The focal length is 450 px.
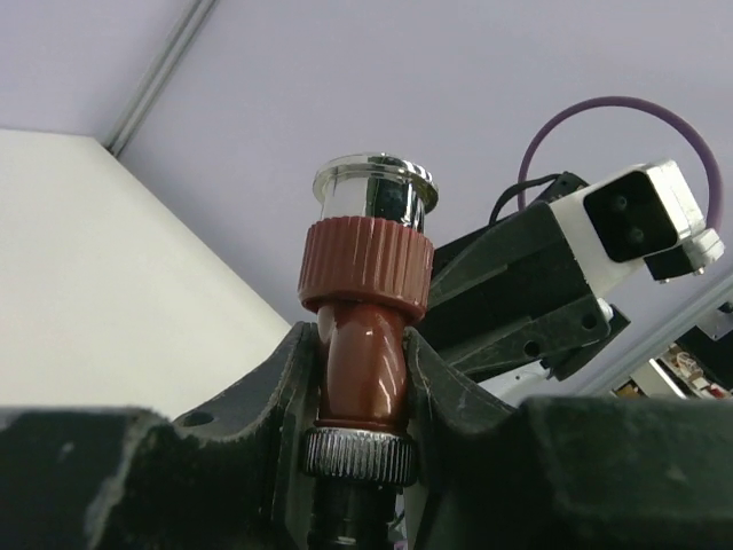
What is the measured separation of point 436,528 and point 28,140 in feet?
2.947

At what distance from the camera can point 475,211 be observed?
801 mm

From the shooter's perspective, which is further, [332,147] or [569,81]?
[332,147]

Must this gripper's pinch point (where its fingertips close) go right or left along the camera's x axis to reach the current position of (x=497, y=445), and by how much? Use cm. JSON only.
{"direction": "right", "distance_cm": 1.6}

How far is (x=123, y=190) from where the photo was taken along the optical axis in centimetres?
80.8

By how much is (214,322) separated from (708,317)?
33.55 inches

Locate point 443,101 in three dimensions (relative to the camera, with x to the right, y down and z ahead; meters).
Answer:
(0.131, -0.304, 0.774)

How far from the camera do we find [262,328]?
796mm

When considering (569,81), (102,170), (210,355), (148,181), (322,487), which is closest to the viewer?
(322,487)

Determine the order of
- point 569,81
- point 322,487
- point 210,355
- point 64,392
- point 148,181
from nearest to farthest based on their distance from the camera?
point 322,487, point 64,392, point 210,355, point 569,81, point 148,181

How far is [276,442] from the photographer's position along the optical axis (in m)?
0.064

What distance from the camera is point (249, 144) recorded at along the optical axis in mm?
872

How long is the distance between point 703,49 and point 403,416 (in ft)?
2.783

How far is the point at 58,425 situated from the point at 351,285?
0.079m

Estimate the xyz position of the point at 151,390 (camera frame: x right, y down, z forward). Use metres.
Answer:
(-0.260, 0.135, 0.536)

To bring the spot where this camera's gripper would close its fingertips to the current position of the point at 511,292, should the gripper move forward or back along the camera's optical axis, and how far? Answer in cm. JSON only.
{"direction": "forward", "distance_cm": 7.7}

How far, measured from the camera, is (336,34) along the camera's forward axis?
2.597 feet

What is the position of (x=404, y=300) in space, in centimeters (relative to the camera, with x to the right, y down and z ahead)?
(0.9, 0.6, 11.3)

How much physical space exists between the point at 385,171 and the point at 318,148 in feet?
2.484

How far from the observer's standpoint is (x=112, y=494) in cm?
3.0

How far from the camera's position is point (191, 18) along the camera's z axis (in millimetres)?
819

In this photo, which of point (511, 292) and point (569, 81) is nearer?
point (511, 292)

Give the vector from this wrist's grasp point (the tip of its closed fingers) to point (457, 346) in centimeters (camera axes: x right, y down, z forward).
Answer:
(4.8, 1.6, 7.2)

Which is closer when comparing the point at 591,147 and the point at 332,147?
the point at 591,147

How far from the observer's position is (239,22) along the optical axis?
82.6cm

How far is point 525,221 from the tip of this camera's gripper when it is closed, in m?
0.120

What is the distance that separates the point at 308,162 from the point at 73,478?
85.9 centimetres
